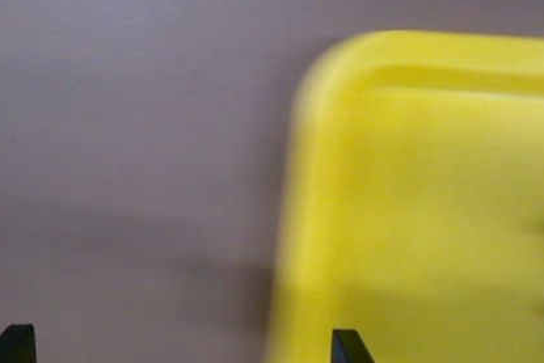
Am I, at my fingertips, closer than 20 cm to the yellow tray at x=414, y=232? yes
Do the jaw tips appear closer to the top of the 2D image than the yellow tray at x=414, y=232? no
